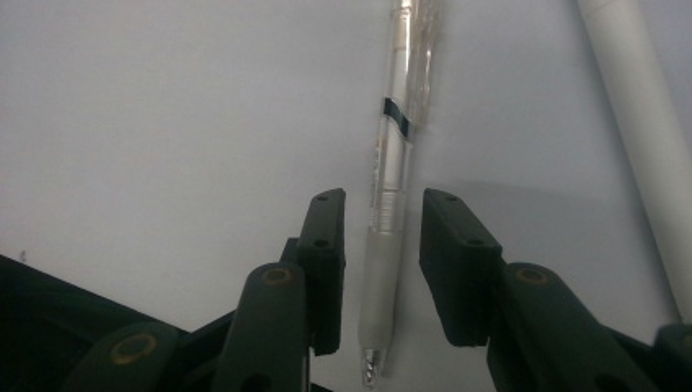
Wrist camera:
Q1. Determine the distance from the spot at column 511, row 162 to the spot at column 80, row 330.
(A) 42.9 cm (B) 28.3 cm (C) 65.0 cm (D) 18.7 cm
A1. D

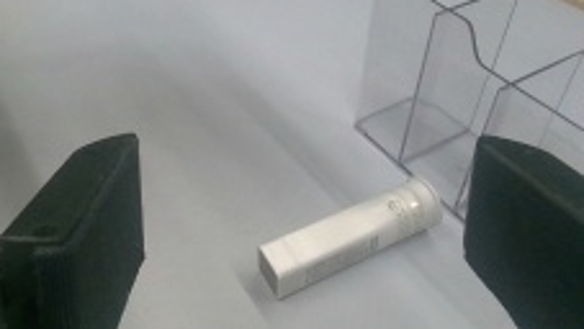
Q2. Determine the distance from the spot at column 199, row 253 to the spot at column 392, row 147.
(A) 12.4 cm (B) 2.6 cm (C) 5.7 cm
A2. A

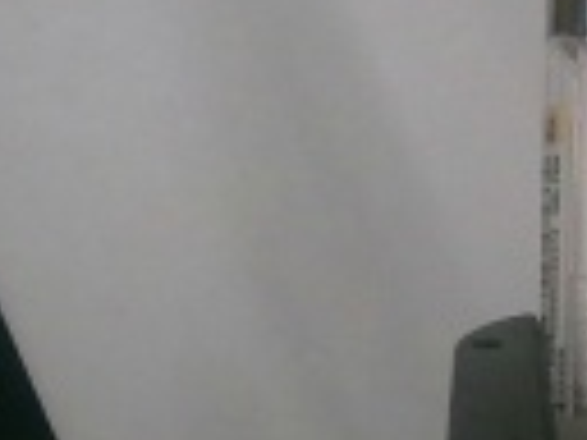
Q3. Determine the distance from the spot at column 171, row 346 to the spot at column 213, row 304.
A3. 1.0 cm.

